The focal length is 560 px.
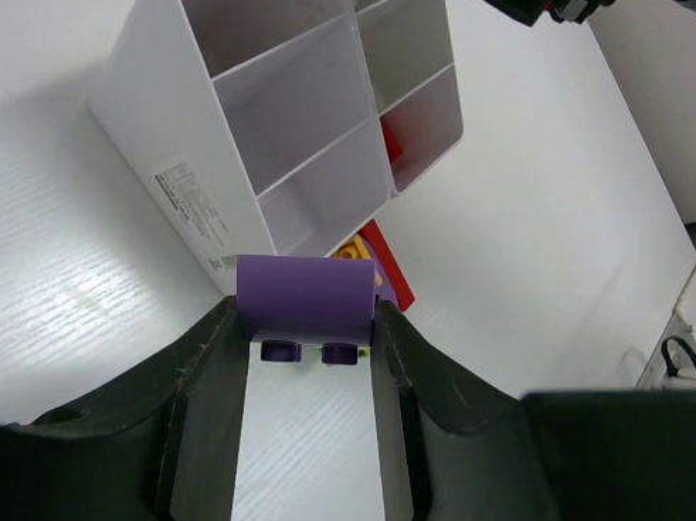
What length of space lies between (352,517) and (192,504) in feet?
0.945

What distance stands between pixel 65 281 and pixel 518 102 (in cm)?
46.2

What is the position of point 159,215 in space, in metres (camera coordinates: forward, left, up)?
(0.311, 0.107, 0.025)

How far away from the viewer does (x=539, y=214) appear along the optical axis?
1.792 feet

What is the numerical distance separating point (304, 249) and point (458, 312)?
16.5cm

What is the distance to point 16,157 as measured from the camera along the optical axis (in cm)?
27.1

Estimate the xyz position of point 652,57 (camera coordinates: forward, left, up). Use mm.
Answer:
(730, -404, 270)

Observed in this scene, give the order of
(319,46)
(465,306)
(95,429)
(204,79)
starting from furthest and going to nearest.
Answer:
(465,306)
(319,46)
(204,79)
(95,429)

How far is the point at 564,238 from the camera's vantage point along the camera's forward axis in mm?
564

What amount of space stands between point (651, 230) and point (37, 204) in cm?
67.9

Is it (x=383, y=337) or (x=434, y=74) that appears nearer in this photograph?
(x=383, y=337)

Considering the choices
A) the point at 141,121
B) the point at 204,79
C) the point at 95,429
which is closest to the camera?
the point at 95,429

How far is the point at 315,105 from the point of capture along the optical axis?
316mm

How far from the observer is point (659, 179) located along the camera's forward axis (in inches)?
29.25

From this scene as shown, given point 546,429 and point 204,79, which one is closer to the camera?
point 546,429

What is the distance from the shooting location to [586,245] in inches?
23.13

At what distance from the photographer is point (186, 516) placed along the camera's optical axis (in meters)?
0.083

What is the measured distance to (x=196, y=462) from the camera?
0.090 meters

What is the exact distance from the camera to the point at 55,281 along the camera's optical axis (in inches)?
10.69

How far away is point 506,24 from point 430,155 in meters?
0.290

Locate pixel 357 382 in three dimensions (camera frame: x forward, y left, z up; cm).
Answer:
(37.1, -0.6, -8.1)

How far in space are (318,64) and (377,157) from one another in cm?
6.1

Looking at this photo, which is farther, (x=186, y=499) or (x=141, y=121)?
(x=141, y=121)
